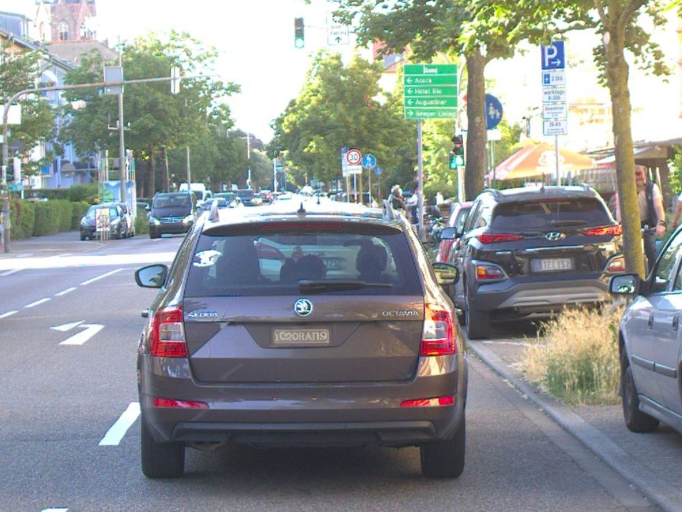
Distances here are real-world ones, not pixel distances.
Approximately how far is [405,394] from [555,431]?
13.5ft

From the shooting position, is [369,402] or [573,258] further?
[573,258]

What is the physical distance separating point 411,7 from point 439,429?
25083 mm

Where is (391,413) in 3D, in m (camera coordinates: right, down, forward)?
(0.25, 0.75, 11.38)

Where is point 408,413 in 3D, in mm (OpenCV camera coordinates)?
(323, 754, 11388)

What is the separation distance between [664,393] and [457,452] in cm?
256

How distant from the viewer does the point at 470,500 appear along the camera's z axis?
38.6 ft

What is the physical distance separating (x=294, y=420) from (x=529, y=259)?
1326 cm

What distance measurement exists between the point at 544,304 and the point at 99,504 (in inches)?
520

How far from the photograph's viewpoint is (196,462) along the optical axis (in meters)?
12.2

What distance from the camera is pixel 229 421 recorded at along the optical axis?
11.3 meters

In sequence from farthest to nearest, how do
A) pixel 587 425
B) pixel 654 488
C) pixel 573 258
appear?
pixel 573 258 → pixel 587 425 → pixel 654 488

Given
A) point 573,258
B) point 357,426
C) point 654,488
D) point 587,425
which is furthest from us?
point 573,258

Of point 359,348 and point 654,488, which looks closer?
point 359,348

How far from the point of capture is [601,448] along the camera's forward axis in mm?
14389

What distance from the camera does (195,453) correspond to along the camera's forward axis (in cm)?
1209

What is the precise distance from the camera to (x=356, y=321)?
37.5 feet

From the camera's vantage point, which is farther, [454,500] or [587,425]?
[587,425]

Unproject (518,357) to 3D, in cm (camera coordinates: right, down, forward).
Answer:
(165, 93, 2189)

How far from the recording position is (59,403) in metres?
17.2

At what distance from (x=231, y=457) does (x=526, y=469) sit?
2099 mm

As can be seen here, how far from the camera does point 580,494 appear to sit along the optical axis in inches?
473

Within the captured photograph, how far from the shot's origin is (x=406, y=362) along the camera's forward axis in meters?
11.5
